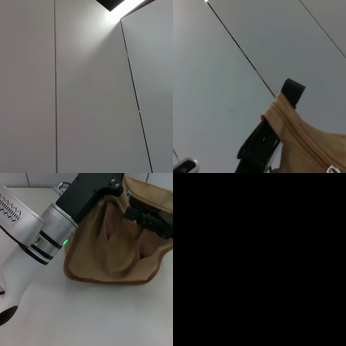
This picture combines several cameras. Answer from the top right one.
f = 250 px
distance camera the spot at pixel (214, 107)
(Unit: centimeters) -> 86.7 cm
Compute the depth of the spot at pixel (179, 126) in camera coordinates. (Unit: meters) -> 0.819 m
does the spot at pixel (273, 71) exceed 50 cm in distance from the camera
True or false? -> true
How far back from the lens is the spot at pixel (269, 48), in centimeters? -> 80.5 cm
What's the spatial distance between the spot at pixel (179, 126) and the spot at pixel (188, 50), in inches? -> 11.2 in
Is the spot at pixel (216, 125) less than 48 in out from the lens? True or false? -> true
